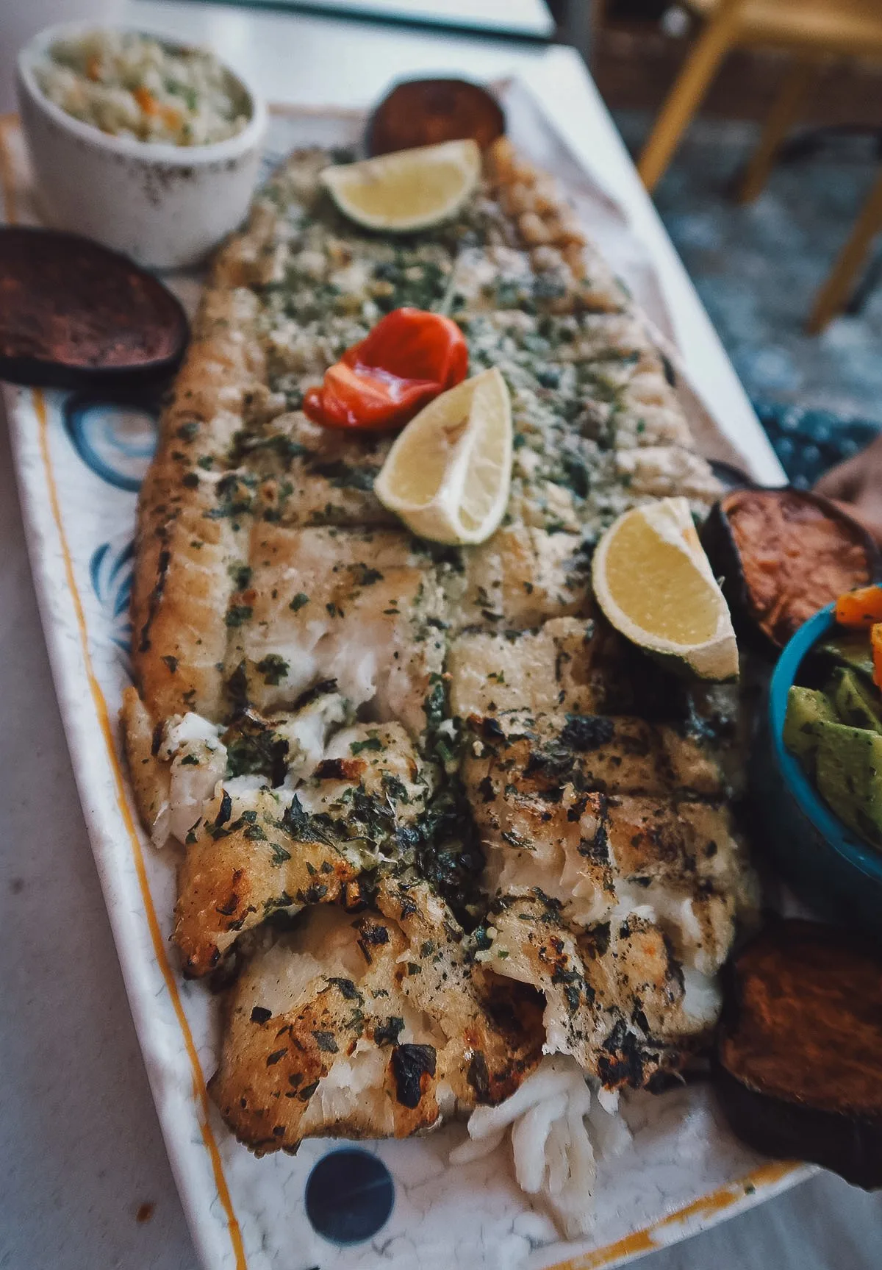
(1) Would the white ceramic bowl at (134, 173) go between two walls 40 mm apart? Write 1 for yes and 0 for no.
Solution: 0
(2) Which of the two, the ceramic bowl rim at (128, 143) or the roasted red pepper at (391, 372), is bigger when measured along its longest axis?
Solution: The ceramic bowl rim.
(3) The grilled fish fillet at (420, 690): how wide (millimeters)?
Solution: About 165 mm.
(4) Before I do anything, I need to know how wide the lemon wedge at (665, 590) is. Use millimeters.
Solution: About 32 mm.
(5) Need the lemon wedge at (665, 590)'s length. Use millimeters.
Solution: About 52 mm.
(6) Out of the ceramic bowl rim at (128, 143) and the lemon wedge at (665, 590), which one is the farther away?
Solution: The ceramic bowl rim.
